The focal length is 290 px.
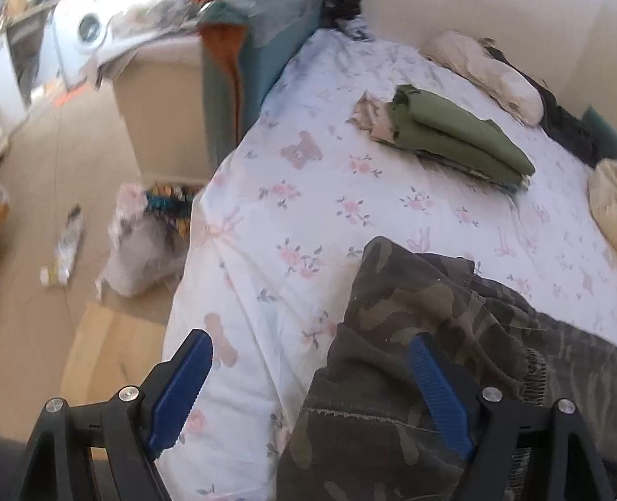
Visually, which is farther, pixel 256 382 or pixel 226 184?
pixel 226 184

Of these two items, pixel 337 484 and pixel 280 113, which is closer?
pixel 337 484

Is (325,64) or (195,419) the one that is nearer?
(195,419)

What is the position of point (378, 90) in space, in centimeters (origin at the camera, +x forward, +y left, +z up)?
(61.1, -16.9, 38.7)

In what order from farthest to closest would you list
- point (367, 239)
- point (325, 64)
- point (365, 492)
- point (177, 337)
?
point (325, 64), point (367, 239), point (177, 337), point (365, 492)

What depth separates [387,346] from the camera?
8.26 inches

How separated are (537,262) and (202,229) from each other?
50.3 centimetres

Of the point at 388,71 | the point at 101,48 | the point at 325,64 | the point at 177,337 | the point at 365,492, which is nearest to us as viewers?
the point at 365,492

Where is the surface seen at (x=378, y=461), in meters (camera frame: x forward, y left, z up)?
(0.165, -0.051, -0.152)

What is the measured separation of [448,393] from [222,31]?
374mm

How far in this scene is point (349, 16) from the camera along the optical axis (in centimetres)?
89.4

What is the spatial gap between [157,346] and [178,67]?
0.59 meters

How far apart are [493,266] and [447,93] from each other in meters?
0.68

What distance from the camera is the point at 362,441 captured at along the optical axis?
0.571 ft

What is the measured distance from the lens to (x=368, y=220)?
35.8 cm

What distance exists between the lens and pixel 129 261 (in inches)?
26.40

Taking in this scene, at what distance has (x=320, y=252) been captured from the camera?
1.046ft

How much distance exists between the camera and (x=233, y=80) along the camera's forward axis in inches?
12.30

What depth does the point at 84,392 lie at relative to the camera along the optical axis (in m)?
0.44

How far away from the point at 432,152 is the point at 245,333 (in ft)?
1.24

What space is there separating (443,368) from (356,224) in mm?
279

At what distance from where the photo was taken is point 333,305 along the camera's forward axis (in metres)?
0.28

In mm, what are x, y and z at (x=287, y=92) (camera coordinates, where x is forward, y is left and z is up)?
(462, 37, 280)
